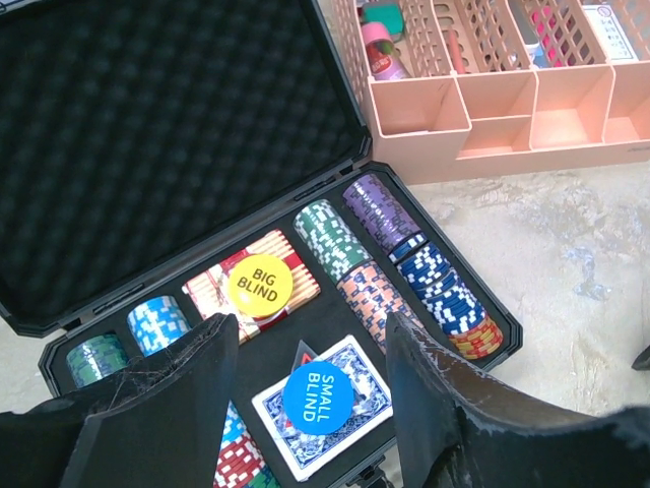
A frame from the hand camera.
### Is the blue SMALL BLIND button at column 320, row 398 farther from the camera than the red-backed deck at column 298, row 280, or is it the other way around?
Between the blue SMALL BLIND button at column 320, row 398 and the red-backed deck at column 298, row 280, the more distant from the lens is the red-backed deck.

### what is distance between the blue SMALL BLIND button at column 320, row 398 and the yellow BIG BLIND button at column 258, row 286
The Euclidean distance from the blue SMALL BLIND button at column 320, row 398 to the yellow BIG BLIND button at column 258, row 286 measures 94 millimeters.

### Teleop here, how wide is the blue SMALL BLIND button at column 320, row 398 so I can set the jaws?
The blue SMALL BLIND button at column 320, row 398 measures 50 millimeters across.

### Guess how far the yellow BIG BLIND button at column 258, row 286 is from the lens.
The yellow BIG BLIND button at column 258, row 286 is at a depth of 334 millimeters.

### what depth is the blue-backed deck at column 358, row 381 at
The picture puts the blue-backed deck at column 358, row 381 at a depth of 326 millimeters.

